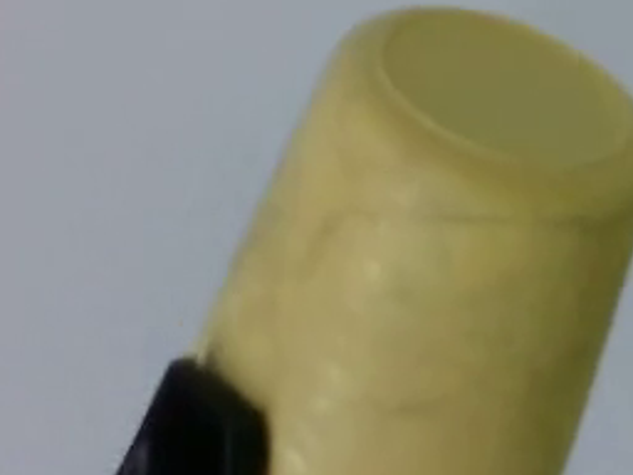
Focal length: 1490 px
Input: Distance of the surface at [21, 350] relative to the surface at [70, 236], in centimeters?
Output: ~7.0 centimeters
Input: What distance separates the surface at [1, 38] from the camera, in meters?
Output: About 0.576 meters.
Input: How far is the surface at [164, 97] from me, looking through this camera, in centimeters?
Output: Depth: 59.2 centimeters.
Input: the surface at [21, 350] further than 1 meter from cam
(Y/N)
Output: N
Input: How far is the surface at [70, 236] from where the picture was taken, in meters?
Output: Around 0.637 meters.
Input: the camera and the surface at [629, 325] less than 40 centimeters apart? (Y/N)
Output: N
